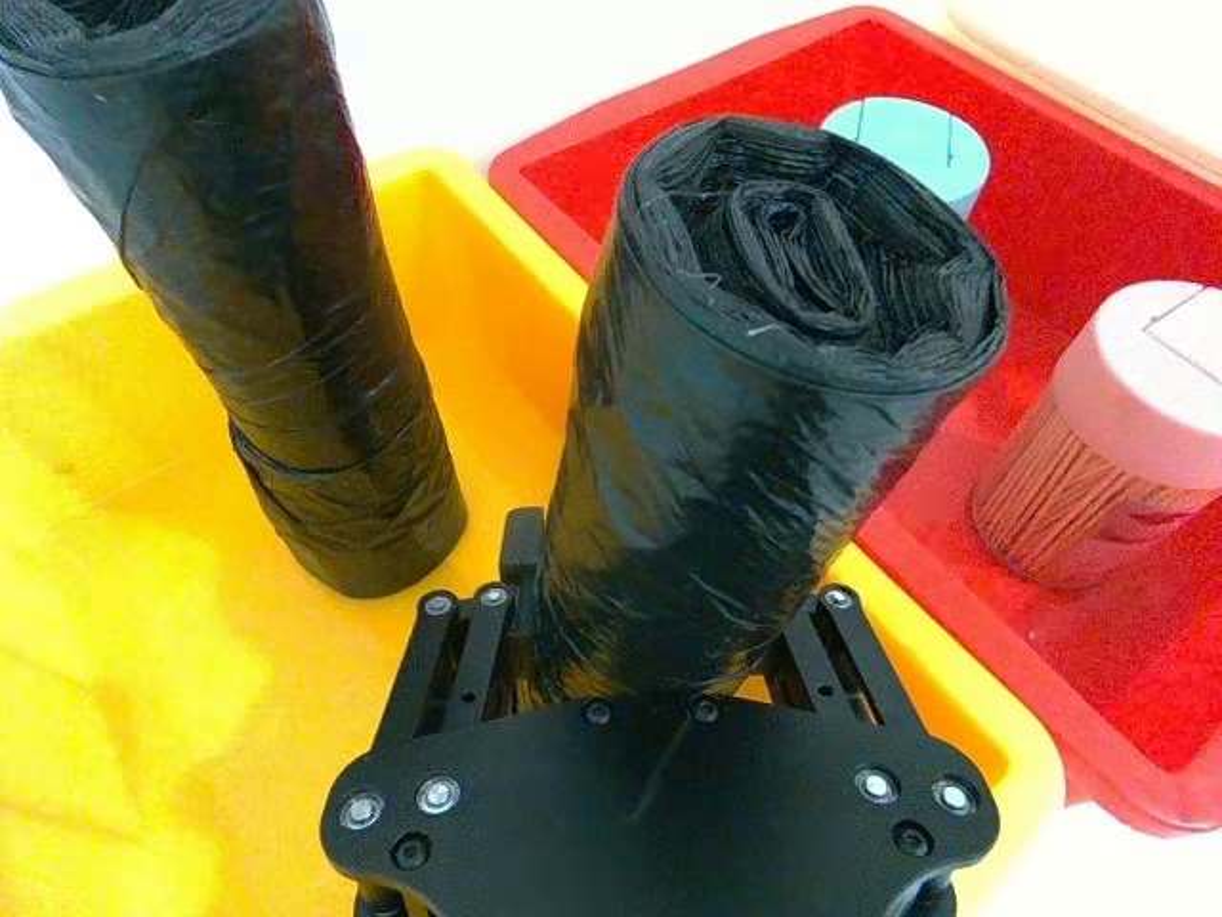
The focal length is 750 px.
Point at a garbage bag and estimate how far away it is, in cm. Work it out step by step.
Location: (795, 310)
Edges: (574, 395), (914, 455)
Span in the image = sqrt((914 - 574)^2 + (455 - 395)^2) = 345 px
Physical span: about 4.1 cm
Distance from the camera = focal length * physical span / span in the image = 750 * 4.1 / 345 = 8.9 cm
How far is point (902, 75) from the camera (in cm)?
28.0
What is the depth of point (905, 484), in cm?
25.4
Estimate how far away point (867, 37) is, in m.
0.280
